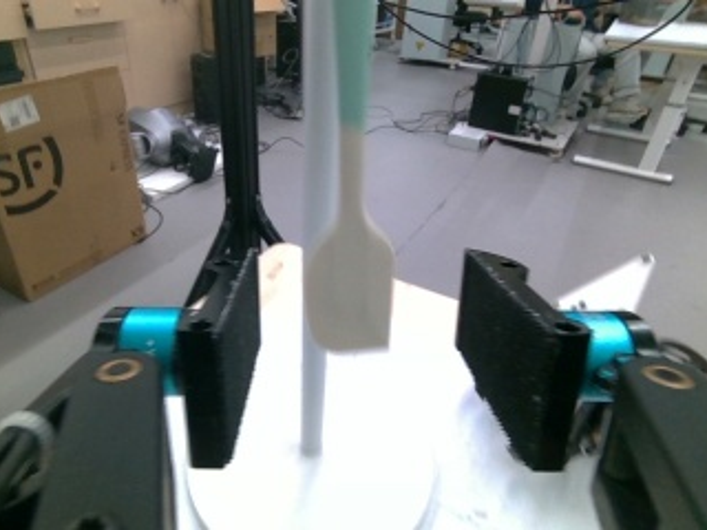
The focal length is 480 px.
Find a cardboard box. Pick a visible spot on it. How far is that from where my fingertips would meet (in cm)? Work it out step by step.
Where the fingertips would meet: pixel (354, 296), depth ~ 11.4 cm
Cardboard box: pixel (43, 186), depth ~ 147.5 cm
Forward = object depth - fingertip depth = 147.5 - 11.4 = 136.1 cm
Right of the fingertips ~ -84.8 cm
Down from the fingertips ~ -25.1 cm
Total distance = sqrt(forward**2 + right**2 + down**2) = sqrt(136.1**2 + (-84.8)**2 + (-25.1)**2) = 162.3 cm
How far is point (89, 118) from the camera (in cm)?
154.5
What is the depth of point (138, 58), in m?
2.811
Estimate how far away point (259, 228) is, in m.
1.493
